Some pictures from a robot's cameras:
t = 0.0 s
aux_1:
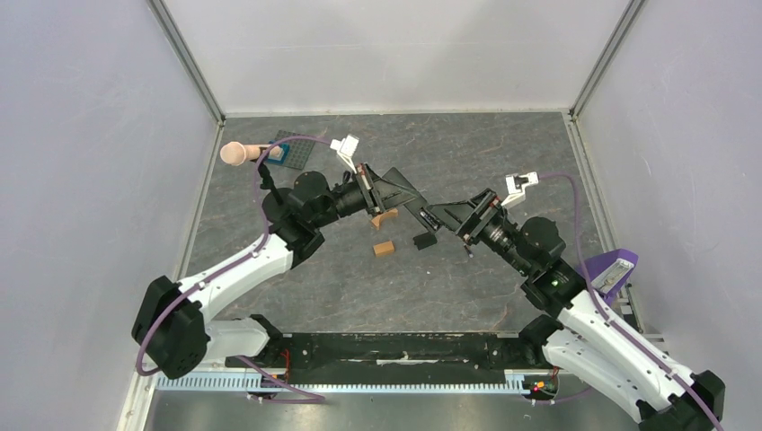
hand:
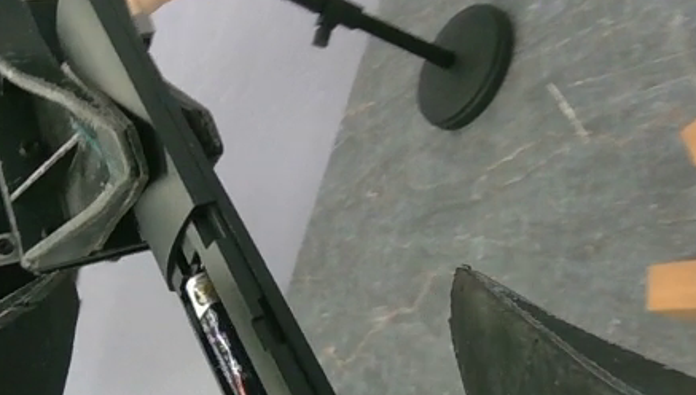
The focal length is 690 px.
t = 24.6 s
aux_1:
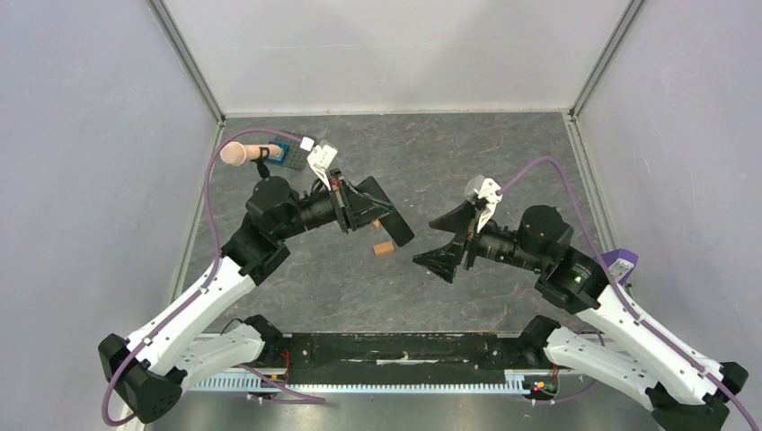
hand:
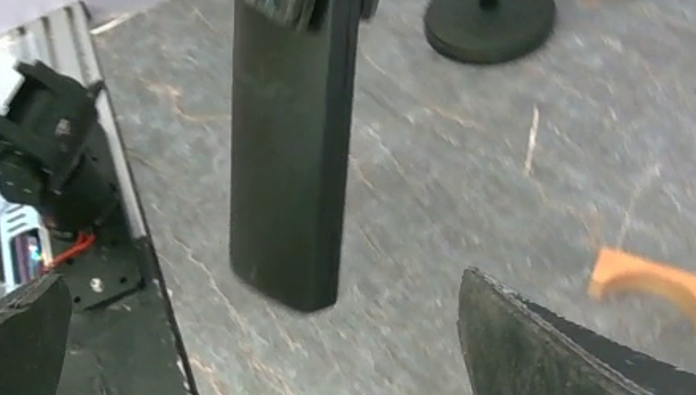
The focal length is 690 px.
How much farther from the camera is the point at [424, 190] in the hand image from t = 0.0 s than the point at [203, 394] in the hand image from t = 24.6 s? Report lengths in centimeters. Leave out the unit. 15.6
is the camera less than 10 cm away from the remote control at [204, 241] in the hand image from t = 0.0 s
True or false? False
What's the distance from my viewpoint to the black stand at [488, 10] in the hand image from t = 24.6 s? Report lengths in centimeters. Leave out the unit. 63.2
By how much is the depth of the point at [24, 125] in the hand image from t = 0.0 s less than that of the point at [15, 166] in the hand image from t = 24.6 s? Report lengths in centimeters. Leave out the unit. 23.4
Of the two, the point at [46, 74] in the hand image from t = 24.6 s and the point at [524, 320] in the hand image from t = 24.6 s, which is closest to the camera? point at [524, 320] in the hand image from t = 24.6 s
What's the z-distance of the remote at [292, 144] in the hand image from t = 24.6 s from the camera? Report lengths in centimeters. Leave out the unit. 16.7
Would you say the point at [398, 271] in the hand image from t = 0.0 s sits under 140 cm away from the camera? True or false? True
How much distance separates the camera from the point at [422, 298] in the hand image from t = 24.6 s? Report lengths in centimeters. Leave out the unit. 49.9
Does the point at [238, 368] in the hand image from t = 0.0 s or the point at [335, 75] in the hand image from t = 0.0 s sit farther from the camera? point at [335, 75] in the hand image from t = 0.0 s
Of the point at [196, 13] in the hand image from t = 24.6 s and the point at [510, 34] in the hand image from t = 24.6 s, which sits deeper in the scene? point at [196, 13] in the hand image from t = 24.6 s
